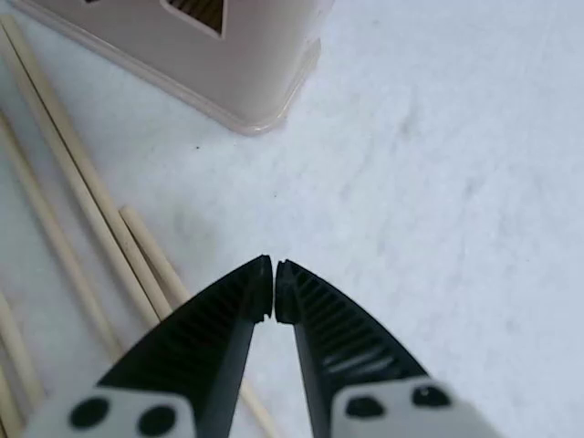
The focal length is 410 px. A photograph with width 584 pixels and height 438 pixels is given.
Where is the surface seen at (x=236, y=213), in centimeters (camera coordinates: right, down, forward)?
(-2.3, 0.0, 19.0)

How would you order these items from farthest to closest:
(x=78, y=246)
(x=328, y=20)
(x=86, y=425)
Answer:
(x=328, y=20) > (x=78, y=246) > (x=86, y=425)

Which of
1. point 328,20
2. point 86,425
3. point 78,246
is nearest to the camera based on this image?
point 86,425

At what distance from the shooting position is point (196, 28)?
0.479 ft

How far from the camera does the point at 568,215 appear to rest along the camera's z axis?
22.9 cm

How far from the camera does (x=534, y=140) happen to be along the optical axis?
23.7 centimetres

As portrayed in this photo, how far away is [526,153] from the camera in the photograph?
0.234 metres

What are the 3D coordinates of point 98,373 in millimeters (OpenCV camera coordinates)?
(-74, 63, 163)

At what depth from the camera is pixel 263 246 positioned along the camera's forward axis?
189mm

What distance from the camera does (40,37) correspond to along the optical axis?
190 millimetres

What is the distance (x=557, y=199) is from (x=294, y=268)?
0.591ft

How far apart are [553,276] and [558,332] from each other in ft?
0.093

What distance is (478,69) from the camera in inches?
9.50

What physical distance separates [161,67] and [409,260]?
0.479ft

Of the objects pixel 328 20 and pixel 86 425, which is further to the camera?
pixel 328 20

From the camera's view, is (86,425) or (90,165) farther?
(90,165)

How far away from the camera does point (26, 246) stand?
0.168m

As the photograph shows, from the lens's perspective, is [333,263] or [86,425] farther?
[333,263]

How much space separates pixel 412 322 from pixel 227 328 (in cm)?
12.4

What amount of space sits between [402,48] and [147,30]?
141 millimetres

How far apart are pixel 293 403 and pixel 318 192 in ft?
0.313

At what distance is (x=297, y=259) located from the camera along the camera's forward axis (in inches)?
7.53

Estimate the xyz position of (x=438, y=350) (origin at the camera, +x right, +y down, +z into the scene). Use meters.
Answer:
(0.071, 0.065, 0.195)
